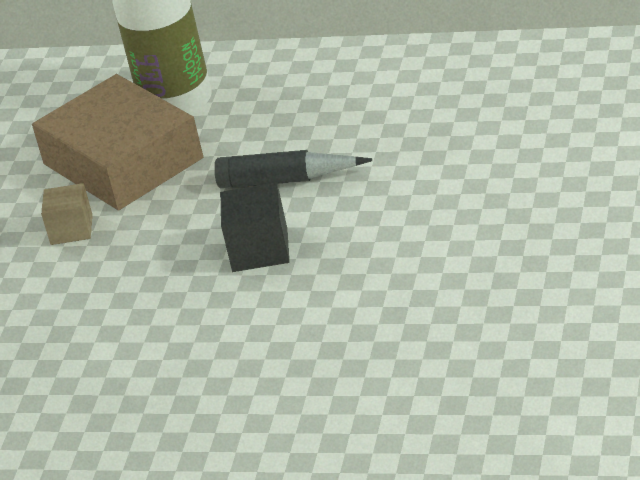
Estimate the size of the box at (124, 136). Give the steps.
True size ≈ 7.9 cm
Opposite edges: (62, 174), (175, 107)
Size in the image = √((175 − 62)² + (174 − 107)²) = 131 px
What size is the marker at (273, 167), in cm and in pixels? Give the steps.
True size ≈ 9.0 cm
Opposite edges: (215, 173), (371, 159)
Size in the image = √((371 − 215)² + (173 − 159)²) = 157 px
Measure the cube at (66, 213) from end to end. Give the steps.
True size ≈ 3.2 cm
Opposite edges: (62, 186), (71, 241)
Size in the image = √((71 − 62)² + (241 − 186)²) = 56 px
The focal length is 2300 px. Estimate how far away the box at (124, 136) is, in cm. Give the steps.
Distance from the camera = focal length × true size / size in the image = 2300 × 7.9 / 131 = 138.7 cm
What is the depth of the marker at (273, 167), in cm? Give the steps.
Distance from the camera = focal length × true size / size in the image = 2300 × 9.0 / 157 = 131.8 cm
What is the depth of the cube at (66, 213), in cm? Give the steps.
Distance from the camera = focal length × true size / size in the image = 2300 × 3.2 / 56 = 131.4 cm
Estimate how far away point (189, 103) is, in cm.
138.7
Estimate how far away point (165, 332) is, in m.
1.227
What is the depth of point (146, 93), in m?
1.359
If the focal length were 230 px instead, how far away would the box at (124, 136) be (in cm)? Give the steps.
Distance from the camera = focal length × true size / size in the image = 230 × 7.9 / 131 = 13.9 cm
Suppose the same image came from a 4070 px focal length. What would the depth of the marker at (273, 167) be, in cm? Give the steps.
Distance from the camera = focal length × true size / size in the image = 4070 × 9.0 / 157 = 233.3 cm
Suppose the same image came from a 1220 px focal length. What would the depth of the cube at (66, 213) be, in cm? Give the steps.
Distance from the camera = focal length × true size / size in the image = 1220 × 3.2 / 56 = 69.7 cm
